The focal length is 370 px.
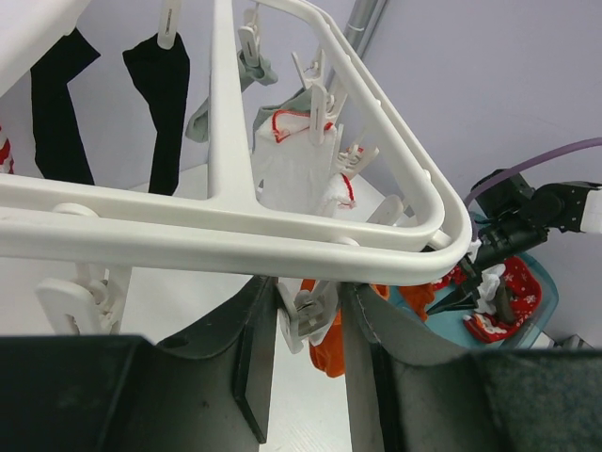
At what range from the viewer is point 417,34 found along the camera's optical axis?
72.8 centimetres

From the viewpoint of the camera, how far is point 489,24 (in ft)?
2.102

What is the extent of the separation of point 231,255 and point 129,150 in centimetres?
57.6

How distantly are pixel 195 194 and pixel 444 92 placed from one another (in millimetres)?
530

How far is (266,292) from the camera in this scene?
0.110 metres

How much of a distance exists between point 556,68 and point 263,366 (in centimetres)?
72.8

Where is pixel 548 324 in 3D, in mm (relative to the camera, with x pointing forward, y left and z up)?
(774, -518, -208)

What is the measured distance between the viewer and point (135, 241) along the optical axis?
8.8 cm

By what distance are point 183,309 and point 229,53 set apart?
0.408 metres

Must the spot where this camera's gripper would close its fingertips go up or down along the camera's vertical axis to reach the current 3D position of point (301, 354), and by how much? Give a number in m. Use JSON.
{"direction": "down", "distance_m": 0.165}

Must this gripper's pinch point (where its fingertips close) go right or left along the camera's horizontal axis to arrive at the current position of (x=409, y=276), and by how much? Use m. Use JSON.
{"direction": "right", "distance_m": 0.033}

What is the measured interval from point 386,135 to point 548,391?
169 mm

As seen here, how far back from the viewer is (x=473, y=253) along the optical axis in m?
0.513

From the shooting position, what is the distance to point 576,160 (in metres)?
0.634

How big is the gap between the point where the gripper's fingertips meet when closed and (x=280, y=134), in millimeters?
164

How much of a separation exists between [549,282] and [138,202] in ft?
2.623

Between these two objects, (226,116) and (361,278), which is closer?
(361,278)

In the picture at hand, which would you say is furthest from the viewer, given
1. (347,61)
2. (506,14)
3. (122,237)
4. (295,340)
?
(506,14)

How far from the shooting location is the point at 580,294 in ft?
2.336

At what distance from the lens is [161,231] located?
9.2 centimetres

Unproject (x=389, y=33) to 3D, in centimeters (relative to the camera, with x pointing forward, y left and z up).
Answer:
(76.3, -17.6, 40.4)

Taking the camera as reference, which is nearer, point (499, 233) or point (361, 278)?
point (361, 278)

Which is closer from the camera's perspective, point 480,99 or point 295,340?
point 295,340

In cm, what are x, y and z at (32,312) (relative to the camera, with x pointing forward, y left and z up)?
(45.2, 34.0, -10.6)

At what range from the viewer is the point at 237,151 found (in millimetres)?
130

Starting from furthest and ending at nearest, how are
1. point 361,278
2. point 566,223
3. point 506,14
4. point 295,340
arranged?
point 506,14 > point 566,223 > point 295,340 > point 361,278

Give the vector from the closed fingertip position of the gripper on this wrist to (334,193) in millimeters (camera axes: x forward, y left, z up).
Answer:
(88, -17, 40)
